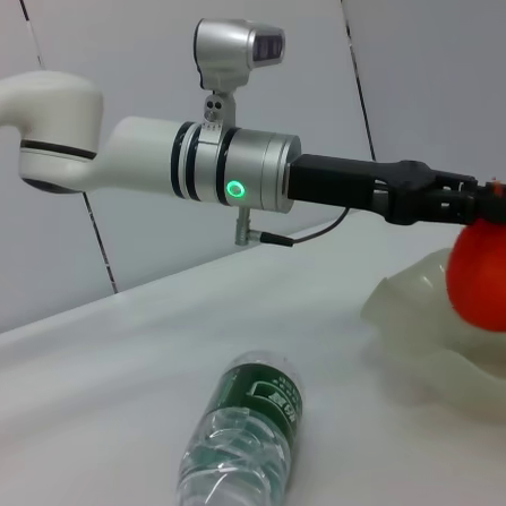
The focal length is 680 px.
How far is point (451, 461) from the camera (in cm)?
40.9
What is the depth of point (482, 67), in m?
0.730
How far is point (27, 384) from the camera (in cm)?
69.0
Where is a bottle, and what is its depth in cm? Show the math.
Pixel: (238, 455)
Edges: (199, 423), (294, 445)
Span in the image = sqrt((294 - 199)^2 + (445 - 423)^2) = 98 px
Physical span ≈ 5.8 cm
Distance from the camera = focal length * physical span / span in the image = 680 * 5.8 / 98 = 40.2 cm
